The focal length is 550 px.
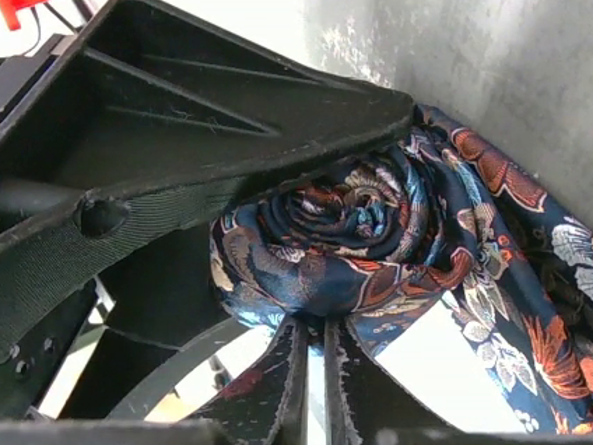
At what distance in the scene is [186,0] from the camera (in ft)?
0.920

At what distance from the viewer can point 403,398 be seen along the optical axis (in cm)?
8.5

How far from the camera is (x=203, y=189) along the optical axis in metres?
0.121

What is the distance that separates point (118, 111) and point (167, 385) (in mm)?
81

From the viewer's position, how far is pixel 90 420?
148mm

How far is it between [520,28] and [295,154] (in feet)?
0.175

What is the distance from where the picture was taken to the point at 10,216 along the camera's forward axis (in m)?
0.109

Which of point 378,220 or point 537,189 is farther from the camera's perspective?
point 378,220

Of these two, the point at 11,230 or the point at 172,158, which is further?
the point at 172,158

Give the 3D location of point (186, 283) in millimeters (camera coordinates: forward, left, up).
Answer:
(167, 33, -18)

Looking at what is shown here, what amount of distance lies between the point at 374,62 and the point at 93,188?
83 mm

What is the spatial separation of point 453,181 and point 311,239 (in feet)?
0.121

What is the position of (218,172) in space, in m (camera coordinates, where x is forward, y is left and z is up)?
(0.120, 0.016, 0.011)

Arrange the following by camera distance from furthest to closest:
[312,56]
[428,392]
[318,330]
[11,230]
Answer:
[428,392], [312,56], [318,330], [11,230]

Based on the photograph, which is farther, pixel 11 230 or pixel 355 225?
pixel 355 225

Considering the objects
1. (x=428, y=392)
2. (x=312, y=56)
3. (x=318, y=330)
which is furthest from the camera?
(x=428, y=392)

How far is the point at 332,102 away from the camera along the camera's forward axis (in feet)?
0.452

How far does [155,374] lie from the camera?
15.6 cm

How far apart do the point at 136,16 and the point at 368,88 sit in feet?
0.206

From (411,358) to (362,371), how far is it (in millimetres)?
135

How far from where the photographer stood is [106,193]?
4.36 inches

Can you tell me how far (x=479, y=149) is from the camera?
124 mm

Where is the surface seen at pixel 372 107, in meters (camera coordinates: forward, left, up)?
(0.137, -0.019, 0.029)
